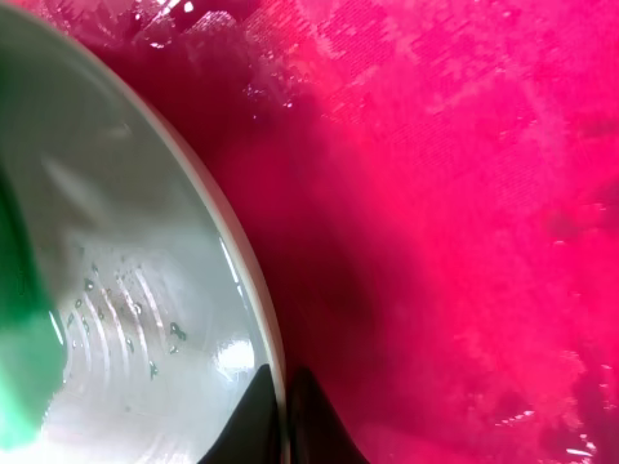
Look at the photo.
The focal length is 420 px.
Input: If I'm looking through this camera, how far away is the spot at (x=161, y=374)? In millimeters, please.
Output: Roughly 104 mm from the viewpoint.
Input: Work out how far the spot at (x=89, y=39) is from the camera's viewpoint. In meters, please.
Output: It's about 0.096 m away.
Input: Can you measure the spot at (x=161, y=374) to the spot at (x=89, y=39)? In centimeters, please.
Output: Estimated: 8.4 cm.
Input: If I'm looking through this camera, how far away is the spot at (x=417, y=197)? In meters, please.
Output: It's roughly 0.082 m from the lens.
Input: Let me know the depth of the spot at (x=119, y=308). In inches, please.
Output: 4.1 in from the camera.
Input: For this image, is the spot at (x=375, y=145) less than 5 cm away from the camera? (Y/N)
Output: N
